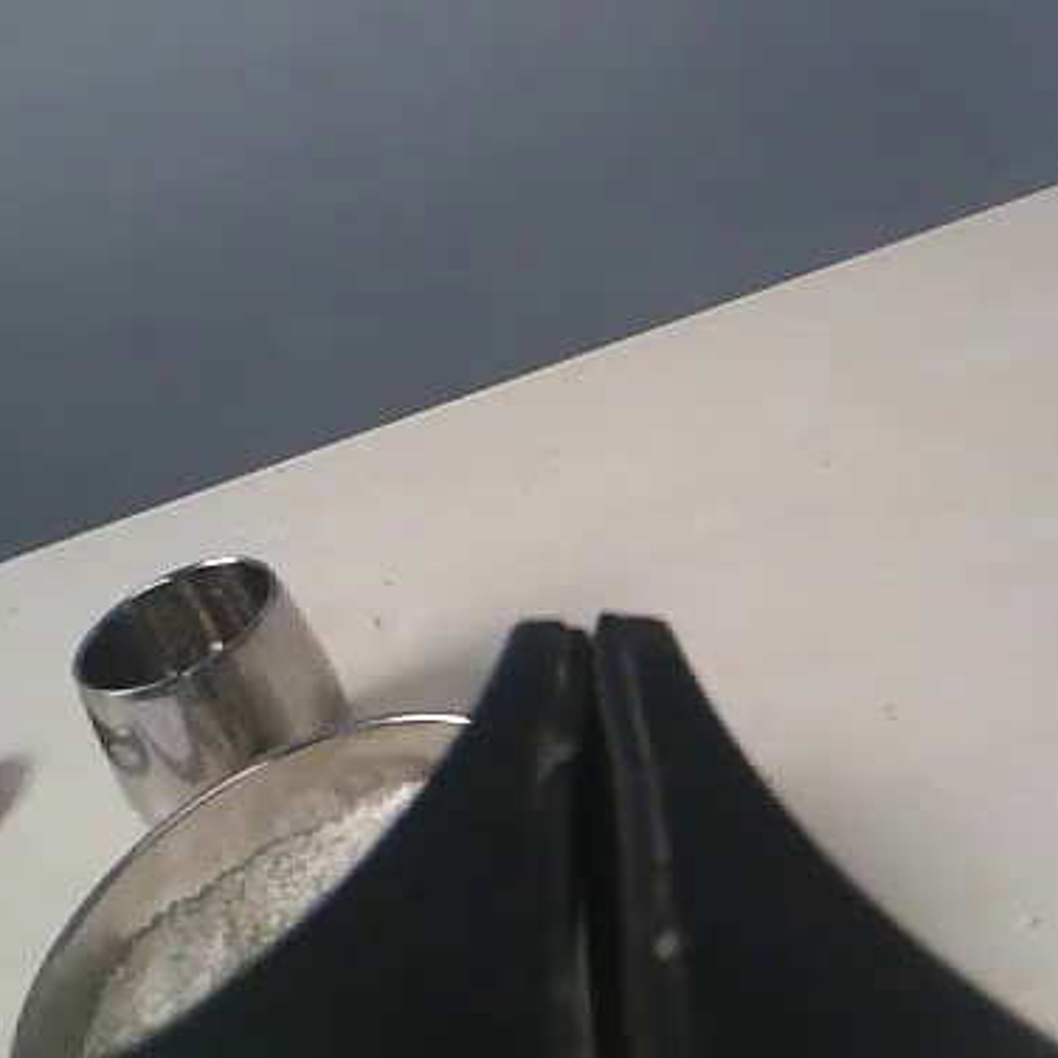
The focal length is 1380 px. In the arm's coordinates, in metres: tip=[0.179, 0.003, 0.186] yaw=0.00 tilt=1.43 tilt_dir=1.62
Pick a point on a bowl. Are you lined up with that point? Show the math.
Bowl: pixel (102, 932)
Where the gripper would land, going straight down: below the image
Offset right in the image ~ -0.188 m
Offset up in the image ~ 0.154 m
Image right, in the arm's axes = (cos(yaw), sin(yaw)) = (cos(0.00), sin(0.00)) = (1.000, 0.000)
Image up, in the arm's axes = (-sin(yaw), cos(yaw)) = (0.000, 1.000)
Move = offset right * image right + offset up * image up = -0.188 * (1.000, 0.000) + 0.154 * (0.000, 1.000) = (-0.188, 0.154) m
Target = tip + move = (0.179, 0.003) + (-0.188, 0.154) = (-0.009, 0.157) m
Distance to move = sqrt((-0.188)**2 + 0.154**2) = 0.243 m
Lined up (within 0.02 m)? 0.243 >= 0.02, so no
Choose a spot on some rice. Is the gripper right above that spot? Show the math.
Rice: pixel (226, 927)
Where the gripper would land, going straight down: below the image
Offset right in the image ~ -0.162 m
Offset up in the image ~ 0.160 m
Image right, in the arm's axes = (cos(yaw), sin(yaw)) = (cos(0.00), sin(0.00)) = (1.000, 0.000)
Image up, in the arm's axes = (-sin(yaw), cos(yaw)) = (0.000, 1.000)
Move = offset right * image right + offset up * image up = -0.162 * (1.000, 0.000) + 0.160 * (0.000, 1.000) = (-0.162, 0.160) m
Target = tip + move = (0.179, 0.003) + (-0.162, 0.160) = (0.017, 0.163) m
Distance to move = sqrt((-0.162)**2 + 0.160**2) = 0.228 m
Lined up (within 0.02 m)? 0.228 >= 0.02, so no
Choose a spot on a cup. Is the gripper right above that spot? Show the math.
Cup: pixel (206, 685)
Where the gripper would land, going straight down: below the image
Offset right in the image ~ -0.172 m
Offset up in the image ~ 0.227 m
Image right, in the arm's axes = (cos(yaw), sin(yaw)) = (cos(0.00), sin(0.00)) = (1.000, 0.000)
Image up, in the arm's axes = (-sin(yaw), cos(yaw)) = (0.000, 1.000)
Move = offset right * image right + offset up * image up = -0.172 * (1.000, 0.000) + 0.227 * (0.000, 1.000) = (-0.172, 0.227) m
Target = tip + move = (0.179, 0.003) + (-0.172, 0.227) = (0.007, 0.230) m
Distance to move = sqrt((-0.172)**2 + 0.227**2) = 0.285 m
Lined up (within 0.02 m)? 0.285 >= 0.02, so no
